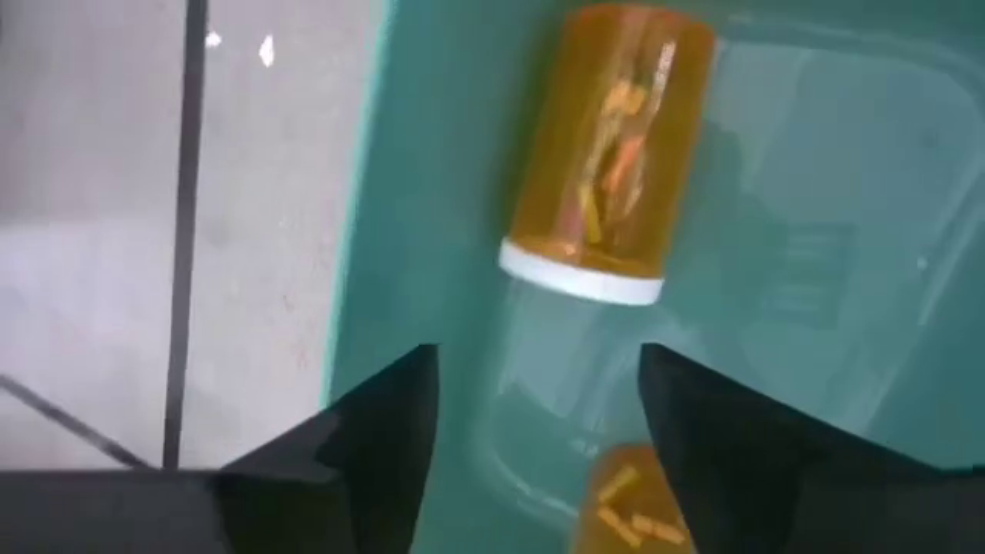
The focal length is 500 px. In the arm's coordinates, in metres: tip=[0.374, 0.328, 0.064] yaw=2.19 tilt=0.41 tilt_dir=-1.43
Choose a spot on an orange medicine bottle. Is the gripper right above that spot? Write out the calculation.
Orange medicine bottle: pixel (587, 245)
Spot straight below the gripper: (592, 312)
Offset right in the image ≈ 0.006 m
Offset up in the image ≈ 0.025 m
Image right, in the arm's axes = (cos(yaw), sin(yaw)) = (cos(2.19), sin(2.19)) = (-0.580, 0.814)
Image up, in the arm's axes = (-sin(yaw), cos(yaw)) = (-0.814, -0.580)
Move = offset right × image right + offset up × image up = 0.006 × (-0.580, 0.814) + 0.025 × (-0.814, -0.580) = (-0.024, -0.010) m
Target = tip + move = (0.374, 0.328) + (-0.024, -0.010) = (0.350, 0.318) m
Length of the move = √((-0.024)² + (-0.010)²) = 0.026 m
Lined up (within 0.02 m)? 0.026 ≥ 0.02, so no
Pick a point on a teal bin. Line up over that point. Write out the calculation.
Teal bin: pixel (822, 300)
Spot straight below the gripper: (592, 312)
Offset right in the image ≈ 0.065 m
Offset up in the image ≈ 0.008 m
Image right, in the arm's axes = (cos(yaw), sin(yaw)) = (cos(2.19), sin(2.19)) = (-0.580, 0.814)
Image up, in the arm's axes = (-sin(yaw), cos(yaw)) = (-0.814, -0.580)
Move = offset right × image right + offset up × image up = 0.065 × (-0.580, 0.814) + 0.008 × (-0.814, -0.580) = (-0.044, 0.048) m
Target = tip + move = (0.374, 0.328) + (-0.044, 0.048) = (0.330, 0.376) m
Length of the move = √((-0.044)² + 0.048²) = 0.065 m
Lined up already (within 0.02 m)? 0.065 ≥ 0.02, so no
